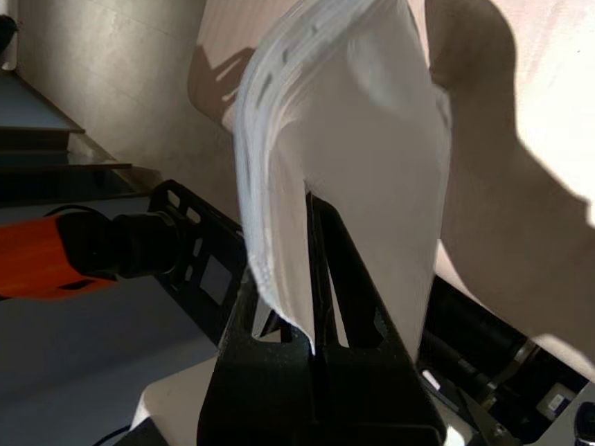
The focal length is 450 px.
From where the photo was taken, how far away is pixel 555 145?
242 millimetres

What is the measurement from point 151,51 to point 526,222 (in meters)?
1.727

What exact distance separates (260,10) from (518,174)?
0.797 feet

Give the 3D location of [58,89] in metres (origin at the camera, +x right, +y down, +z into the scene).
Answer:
(-1.286, -0.719, 2.308)

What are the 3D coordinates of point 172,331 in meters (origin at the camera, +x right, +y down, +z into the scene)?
(-0.321, 0.278, 1.130)

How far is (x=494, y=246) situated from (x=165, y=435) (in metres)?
0.234

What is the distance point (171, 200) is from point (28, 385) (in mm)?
575

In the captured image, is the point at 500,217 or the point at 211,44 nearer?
the point at 500,217

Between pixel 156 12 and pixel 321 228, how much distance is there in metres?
1.804

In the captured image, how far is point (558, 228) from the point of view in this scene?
247 millimetres

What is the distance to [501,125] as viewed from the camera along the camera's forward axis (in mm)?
257

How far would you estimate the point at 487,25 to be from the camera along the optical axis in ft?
0.843

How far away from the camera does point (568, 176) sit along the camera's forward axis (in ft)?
0.789

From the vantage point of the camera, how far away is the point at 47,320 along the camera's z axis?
40.08 inches

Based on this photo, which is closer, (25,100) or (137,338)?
(137,338)

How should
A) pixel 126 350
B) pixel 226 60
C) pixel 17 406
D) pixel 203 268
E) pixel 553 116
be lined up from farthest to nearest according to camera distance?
pixel 126 350, pixel 17 406, pixel 203 268, pixel 226 60, pixel 553 116

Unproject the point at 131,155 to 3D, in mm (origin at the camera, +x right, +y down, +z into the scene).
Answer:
(-713, -292, 1877)

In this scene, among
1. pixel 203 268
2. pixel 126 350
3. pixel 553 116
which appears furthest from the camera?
pixel 126 350

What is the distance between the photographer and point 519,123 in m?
0.252

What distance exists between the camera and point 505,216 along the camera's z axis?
263 mm

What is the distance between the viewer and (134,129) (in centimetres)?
184.3

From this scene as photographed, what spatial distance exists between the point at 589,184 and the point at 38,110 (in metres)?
2.470

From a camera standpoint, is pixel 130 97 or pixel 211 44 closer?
pixel 211 44
